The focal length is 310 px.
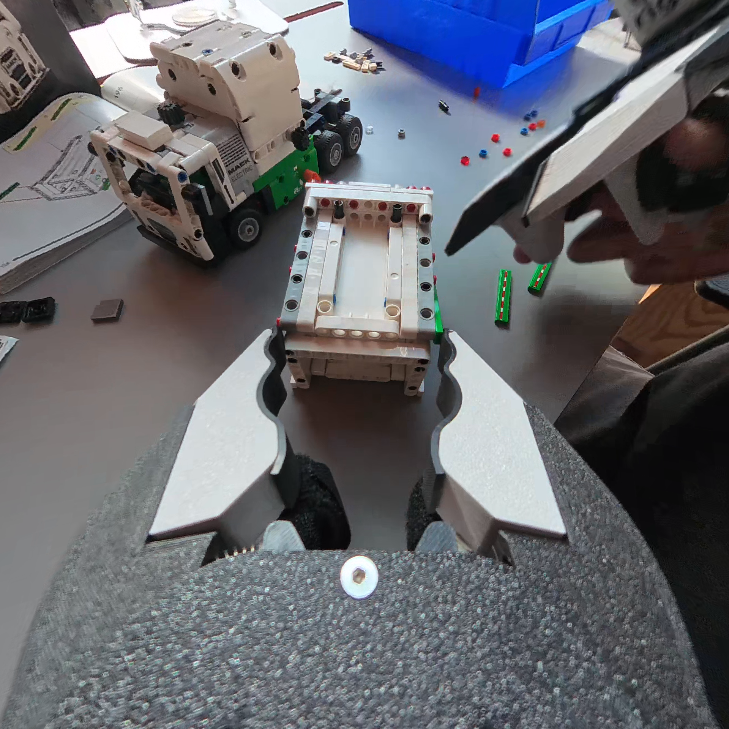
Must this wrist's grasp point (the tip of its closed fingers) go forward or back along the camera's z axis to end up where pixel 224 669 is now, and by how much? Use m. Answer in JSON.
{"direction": "back", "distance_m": 0.112}

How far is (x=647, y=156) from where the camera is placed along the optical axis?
122 millimetres

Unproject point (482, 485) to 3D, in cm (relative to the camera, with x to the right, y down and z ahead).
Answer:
(2.7, 2.7, 6.9)

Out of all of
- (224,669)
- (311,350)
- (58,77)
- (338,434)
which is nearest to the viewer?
(224,669)

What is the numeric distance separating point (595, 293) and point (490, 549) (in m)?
0.23

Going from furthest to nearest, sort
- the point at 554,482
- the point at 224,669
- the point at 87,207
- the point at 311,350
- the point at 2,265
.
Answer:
the point at 87,207
the point at 2,265
the point at 311,350
the point at 554,482
the point at 224,669

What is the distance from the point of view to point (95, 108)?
296 mm

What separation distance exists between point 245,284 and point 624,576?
0.771 ft

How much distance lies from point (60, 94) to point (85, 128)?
3.11 inches

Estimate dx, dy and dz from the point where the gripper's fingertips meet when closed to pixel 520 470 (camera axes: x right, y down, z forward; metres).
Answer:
(0.037, 0.039, -0.081)

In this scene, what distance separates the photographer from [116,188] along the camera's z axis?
0.656 feet

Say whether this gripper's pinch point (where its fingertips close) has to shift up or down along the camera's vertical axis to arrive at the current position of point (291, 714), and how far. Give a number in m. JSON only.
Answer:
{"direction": "down", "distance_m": 0.057}

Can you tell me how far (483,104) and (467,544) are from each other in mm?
450

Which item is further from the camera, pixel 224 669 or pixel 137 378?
pixel 137 378

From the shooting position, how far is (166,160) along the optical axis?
6.59 inches

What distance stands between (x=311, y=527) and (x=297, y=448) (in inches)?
1.59

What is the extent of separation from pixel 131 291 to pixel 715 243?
35.2 cm

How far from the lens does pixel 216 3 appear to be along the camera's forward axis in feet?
1.51

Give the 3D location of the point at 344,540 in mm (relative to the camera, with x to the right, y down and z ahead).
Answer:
(-9, 85, 148)

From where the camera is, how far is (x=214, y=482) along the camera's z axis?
0.225 feet

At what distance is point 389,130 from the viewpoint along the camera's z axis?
12.62 inches

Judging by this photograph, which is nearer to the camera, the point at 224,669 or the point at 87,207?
the point at 224,669

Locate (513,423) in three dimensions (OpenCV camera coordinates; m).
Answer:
(0.041, 0.016, 0.085)

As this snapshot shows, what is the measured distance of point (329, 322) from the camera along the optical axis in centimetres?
14.1

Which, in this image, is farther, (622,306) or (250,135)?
(622,306)

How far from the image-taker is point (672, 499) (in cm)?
19.1

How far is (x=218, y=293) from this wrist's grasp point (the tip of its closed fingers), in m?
0.13
